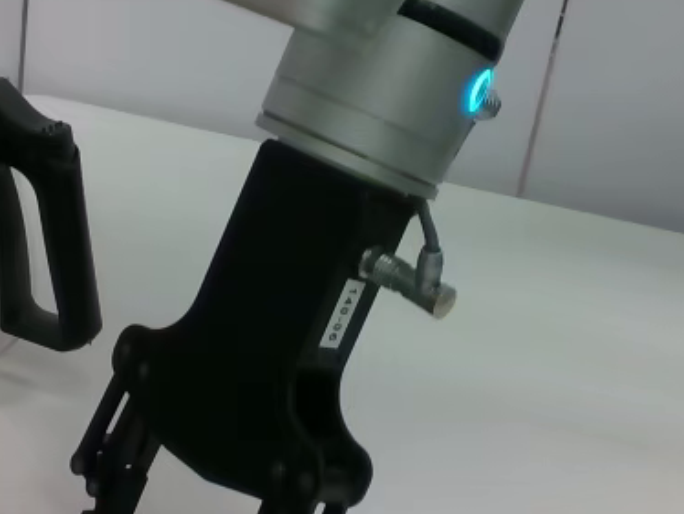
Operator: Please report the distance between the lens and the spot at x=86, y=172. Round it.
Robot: Maybe 71 cm.
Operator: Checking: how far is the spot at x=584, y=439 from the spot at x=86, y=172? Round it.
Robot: Estimated: 37 cm.
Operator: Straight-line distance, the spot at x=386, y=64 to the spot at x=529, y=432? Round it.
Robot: It comes to 27 cm.
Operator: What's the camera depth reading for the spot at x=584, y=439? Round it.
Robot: Somewhere near 50 cm.
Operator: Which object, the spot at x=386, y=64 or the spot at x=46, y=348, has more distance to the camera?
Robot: Farther: the spot at x=46, y=348
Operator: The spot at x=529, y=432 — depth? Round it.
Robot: Somewhere near 49 cm.
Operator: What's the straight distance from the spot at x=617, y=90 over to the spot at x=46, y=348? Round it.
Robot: Approximately 48 cm.
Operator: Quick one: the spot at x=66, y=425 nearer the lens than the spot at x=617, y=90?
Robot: Yes
